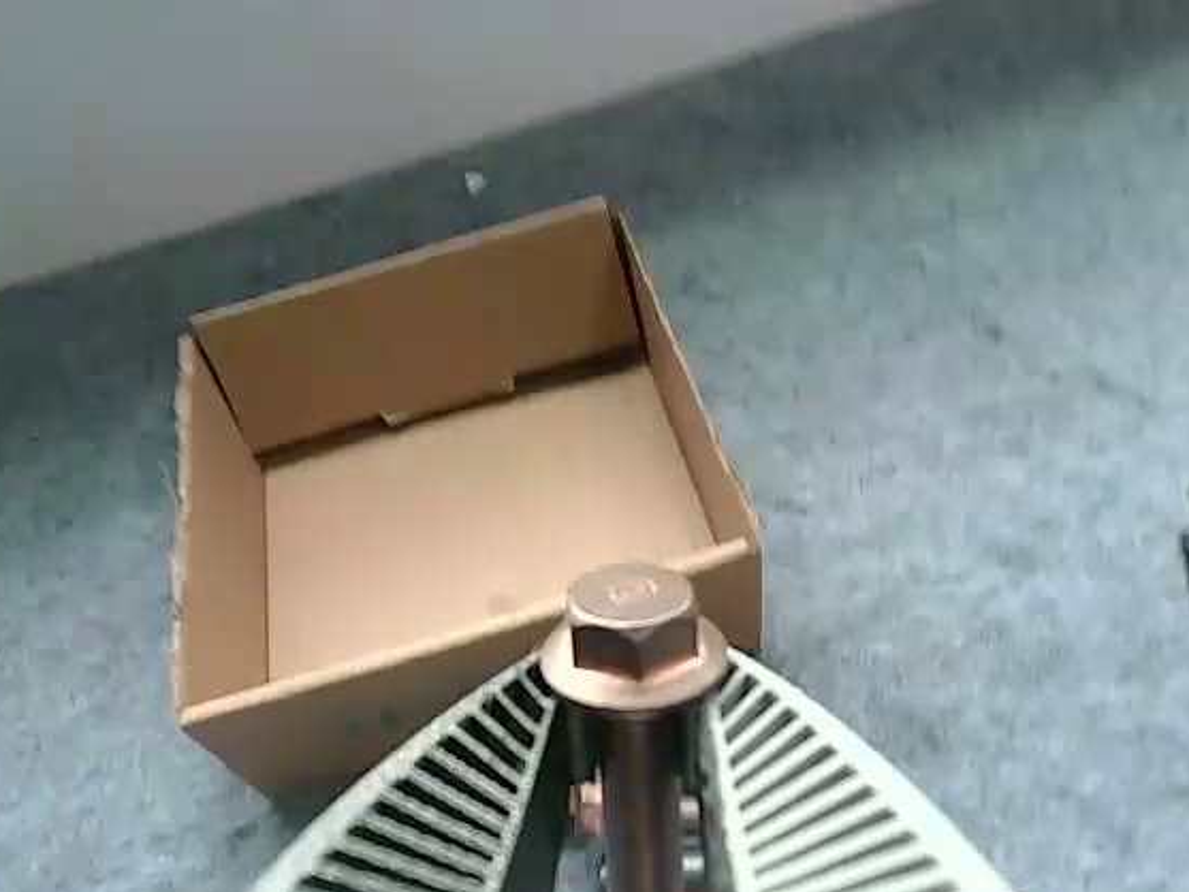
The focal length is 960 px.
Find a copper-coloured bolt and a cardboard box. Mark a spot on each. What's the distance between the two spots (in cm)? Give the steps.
Copper-coloured bolt: pixel (635, 628), depth ≈ 11.2 cm
Cardboard box: pixel (229, 536), depth ≈ 30.2 cm
Gap across the image ≈ 13.0 cm
Depth gap = 30.2 - 11.2 = 19.0 cm
Distance = √(gap across the image² + depth gap²) = √(13.0² + 19.0²) = 23.0 cm
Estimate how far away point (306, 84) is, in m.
0.415
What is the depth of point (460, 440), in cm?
34.7
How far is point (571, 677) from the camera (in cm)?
11.6
